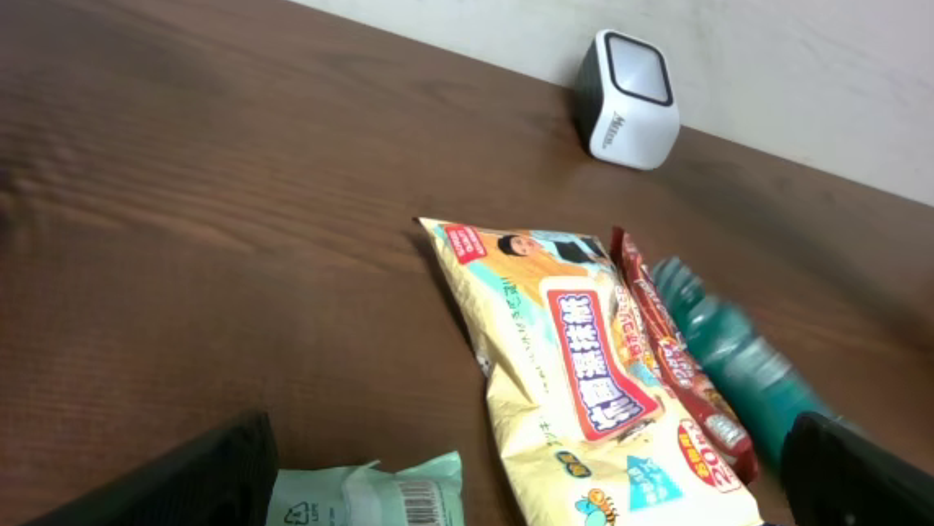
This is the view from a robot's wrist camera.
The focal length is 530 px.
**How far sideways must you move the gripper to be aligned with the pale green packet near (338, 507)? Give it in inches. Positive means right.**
-2.6

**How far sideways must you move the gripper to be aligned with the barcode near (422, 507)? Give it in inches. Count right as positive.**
-1.5

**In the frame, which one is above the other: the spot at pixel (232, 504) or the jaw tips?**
the jaw tips

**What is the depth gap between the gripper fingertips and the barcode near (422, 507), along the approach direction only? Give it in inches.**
2.7

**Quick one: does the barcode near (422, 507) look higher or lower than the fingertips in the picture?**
lower

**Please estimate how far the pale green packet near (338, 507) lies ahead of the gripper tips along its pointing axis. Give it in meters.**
0.059

